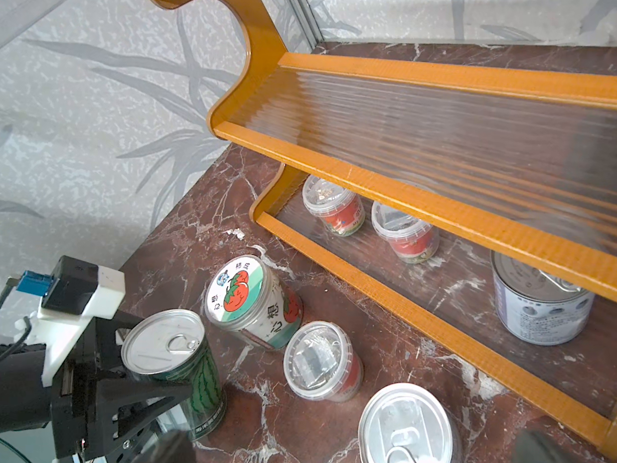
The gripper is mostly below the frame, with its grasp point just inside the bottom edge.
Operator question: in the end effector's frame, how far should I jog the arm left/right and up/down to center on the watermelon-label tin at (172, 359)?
left 0.173 m, down 0.142 m
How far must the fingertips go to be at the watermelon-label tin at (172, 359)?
0.288 m
